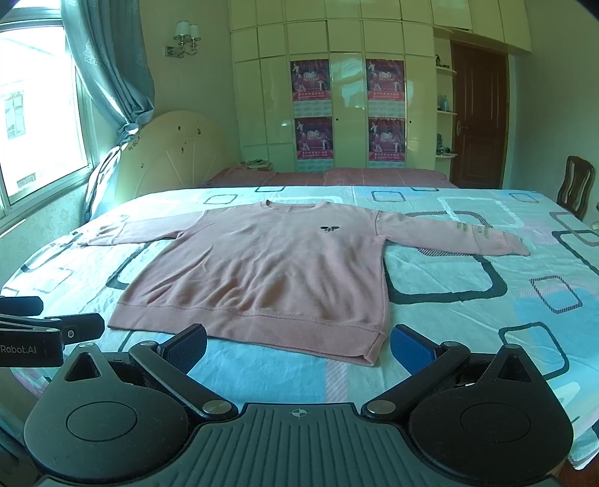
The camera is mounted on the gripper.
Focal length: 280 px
which one closer to camera, the point at (304, 259) or the door located at (479, 120)?
Pretty sure it's the point at (304, 259).
I'd like to know which is nearer the camera: the point at (463, 311) or the headboard located at (176, 150).
The point at (463, 311) is nearer the lens.
Find the depth of the point at (417, 71).
Its depth is about 2.13 m.
